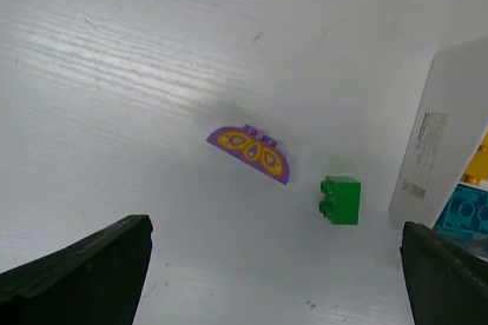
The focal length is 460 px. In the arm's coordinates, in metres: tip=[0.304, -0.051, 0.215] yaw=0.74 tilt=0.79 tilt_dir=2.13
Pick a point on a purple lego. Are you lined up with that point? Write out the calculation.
Purple lego: pixel (241, 143)
Where the gripper would land if lowered straight down: (236, 170)
Gap right in the picture: about 0.001 m
Gap up in the picture: about 0.022 m
Picture right, in the arm's axes = (cos(yaw), sin(yaw)) = (cos(0.74), sin(0.74)) = (0.738, 0.674)
Picture up, in the arm's axes = (-sin(yaw), cos(yaw)) = (-0.674, 0.738)
Move = gap right * picture right + gap up * picture up = 0.001 * (0.738, 0.674) + 0.022 * (-0.674, 0.738) = (-0.014, 0.017) m
Goal = tip + move = (0.304, -0.051) + (-0.014, 0.017) = (0.290, -0.034) m
Distance to move = sqrt((-0.014)^2 + 0.017^2) = 0.022 m
Lined up (within 0.02 m)? 0.022 >= 0.02, so no
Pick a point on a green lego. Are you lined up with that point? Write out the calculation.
Green lego: pixel (341, 205)
Where the gripper would land if lowered straight down: (236, 170)
Gap right in the picture: about 0.073 m
Gap up in the picture: about -0.023 m
Picture right, in the arm's axes = (cos(yaw), sin(yaw)) = (cos(0.74), sin(0.74)) = (0.738, 0.674)
Picture up, in the arm's axes = (-sin(yaw), cos(yaw)) = (-0.674, 0.738)
Move = gap right * picture right + gap up * picture up = 0.073 * (0.738, 0.674) + (-0.023) * (-0.674, 0.738) = (0.069, 0.032) m
Goal = tip + move = (0.304, -0.051) + (0.069, 0.032) = (0.373, -0.019) m
Distance to move = sqrt(0.069^2 + 0.032^2) = 0.076 m
Lined up (within 0.02 m)? 0.076 >= 0.02, so no
